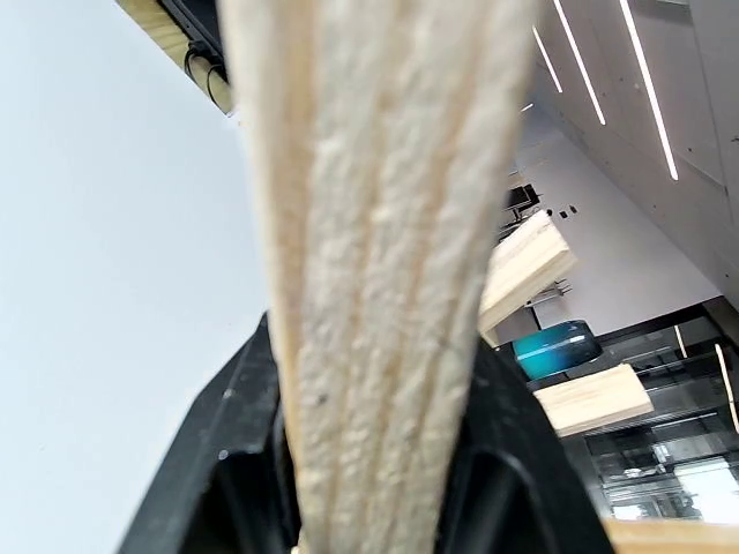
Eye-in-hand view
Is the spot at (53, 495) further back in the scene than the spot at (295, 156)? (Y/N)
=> Y
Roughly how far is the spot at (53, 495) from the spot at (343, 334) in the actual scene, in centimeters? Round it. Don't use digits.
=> Nineteen centimetres
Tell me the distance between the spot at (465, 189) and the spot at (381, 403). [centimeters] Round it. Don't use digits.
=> Three centimetres
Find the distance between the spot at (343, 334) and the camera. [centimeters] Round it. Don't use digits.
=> Five centimetres
